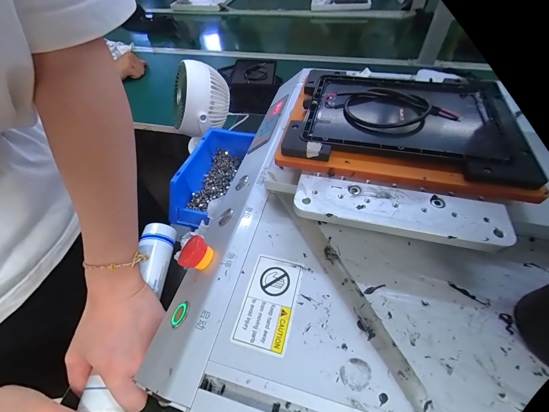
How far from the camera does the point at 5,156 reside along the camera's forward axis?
246 millimetres

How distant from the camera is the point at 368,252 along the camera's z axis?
8.02 inches

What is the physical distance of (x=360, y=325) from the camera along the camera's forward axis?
172mm

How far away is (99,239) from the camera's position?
9.63 inches

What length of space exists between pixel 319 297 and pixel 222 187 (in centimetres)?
31.1

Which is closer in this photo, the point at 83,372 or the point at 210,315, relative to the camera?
the point at 210,315

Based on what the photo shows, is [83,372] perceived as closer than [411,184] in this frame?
No

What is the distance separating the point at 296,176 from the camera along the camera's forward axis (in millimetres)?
217

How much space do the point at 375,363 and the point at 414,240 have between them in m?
0.10

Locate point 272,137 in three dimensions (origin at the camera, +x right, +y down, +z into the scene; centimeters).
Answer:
(-0.3, -8.8, 31.8)

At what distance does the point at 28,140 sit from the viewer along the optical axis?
0.28 meters

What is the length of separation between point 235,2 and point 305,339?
1.88 metres

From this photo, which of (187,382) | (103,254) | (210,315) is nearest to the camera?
(187,382)

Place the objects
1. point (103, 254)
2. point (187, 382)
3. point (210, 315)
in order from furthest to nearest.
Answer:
1. point (103, 254)
2. point (210, 315)
3. point (187, 382)

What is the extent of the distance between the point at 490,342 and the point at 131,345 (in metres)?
0.31

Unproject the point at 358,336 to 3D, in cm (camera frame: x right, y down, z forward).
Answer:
(5.7, 8.8, 16.8)

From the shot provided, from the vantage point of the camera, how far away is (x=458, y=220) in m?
0.17

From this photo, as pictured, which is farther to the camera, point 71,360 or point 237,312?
point 71,360

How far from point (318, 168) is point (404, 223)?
76 mm

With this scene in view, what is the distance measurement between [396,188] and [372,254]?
0.185 feet

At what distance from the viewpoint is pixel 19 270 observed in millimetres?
264

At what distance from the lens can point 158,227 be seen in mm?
369

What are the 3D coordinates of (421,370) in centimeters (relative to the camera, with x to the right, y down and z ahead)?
(9.2, 10.3, 15.5)
